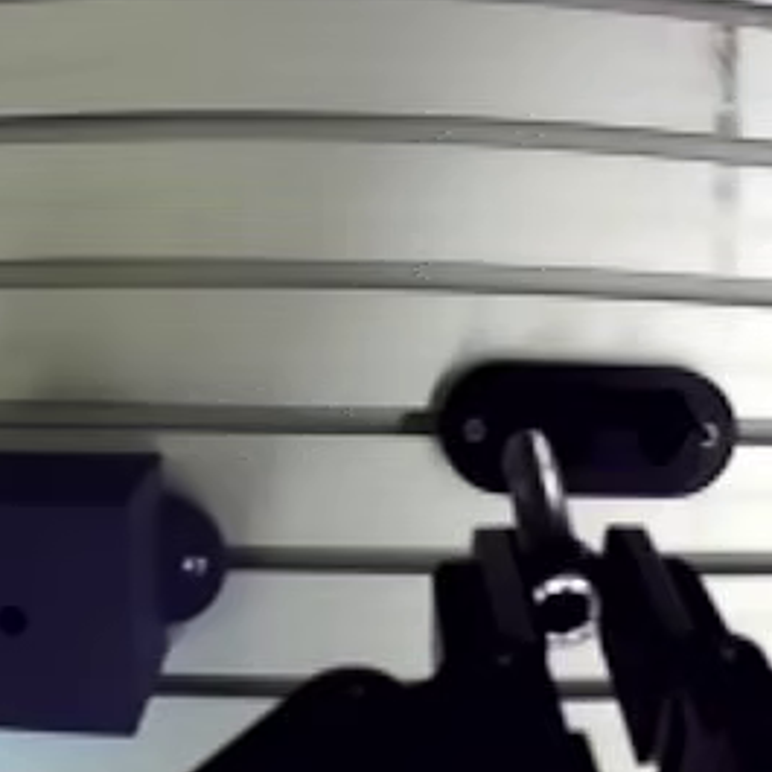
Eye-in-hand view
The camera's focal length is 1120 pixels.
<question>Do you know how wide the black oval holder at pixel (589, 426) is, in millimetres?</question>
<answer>Around 44 mm</answer>
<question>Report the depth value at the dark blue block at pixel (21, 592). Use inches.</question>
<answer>Around 12.7 in</answer>
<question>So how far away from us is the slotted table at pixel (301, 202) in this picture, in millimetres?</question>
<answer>Around 366 mm</answer>
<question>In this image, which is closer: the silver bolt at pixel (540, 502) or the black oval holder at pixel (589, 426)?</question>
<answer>The silver bolt</answer>
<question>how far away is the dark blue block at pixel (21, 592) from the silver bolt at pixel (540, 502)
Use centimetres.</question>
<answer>Around 18.9 cm</answer>
